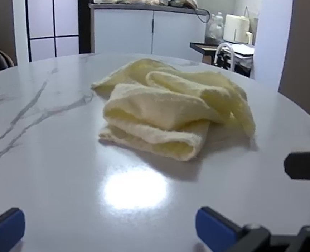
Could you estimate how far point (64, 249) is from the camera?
0.14 meters

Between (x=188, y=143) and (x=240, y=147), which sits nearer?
(x=188, y=143)

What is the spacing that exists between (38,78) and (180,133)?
29.4 centimetres

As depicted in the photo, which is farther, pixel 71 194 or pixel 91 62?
pixel 91 62

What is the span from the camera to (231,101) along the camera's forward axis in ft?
0.95

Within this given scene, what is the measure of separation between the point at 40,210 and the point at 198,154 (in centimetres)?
14.7

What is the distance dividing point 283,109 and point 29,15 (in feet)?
8.41

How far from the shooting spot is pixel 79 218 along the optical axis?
0.520 ft

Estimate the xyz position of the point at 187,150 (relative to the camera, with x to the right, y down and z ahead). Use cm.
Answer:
(2.8, 2.0, 22.7)

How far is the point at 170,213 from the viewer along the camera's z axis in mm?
173

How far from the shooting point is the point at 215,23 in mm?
2350

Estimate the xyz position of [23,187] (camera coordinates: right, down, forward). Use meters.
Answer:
(-0.098, 0.046, 0.177)

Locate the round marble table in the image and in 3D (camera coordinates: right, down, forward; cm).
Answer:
(12,153), at (-12.8, 2.3, 21.3)

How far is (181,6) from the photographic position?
2.15 m

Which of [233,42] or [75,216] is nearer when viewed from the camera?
[75,216]

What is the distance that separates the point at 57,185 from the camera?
0.18m

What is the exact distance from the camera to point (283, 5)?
108.2cm

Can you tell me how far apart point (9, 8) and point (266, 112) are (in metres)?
0.85

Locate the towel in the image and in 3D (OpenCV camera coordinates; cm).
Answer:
(175, 110), at (1.9, -1.5, 24.8)
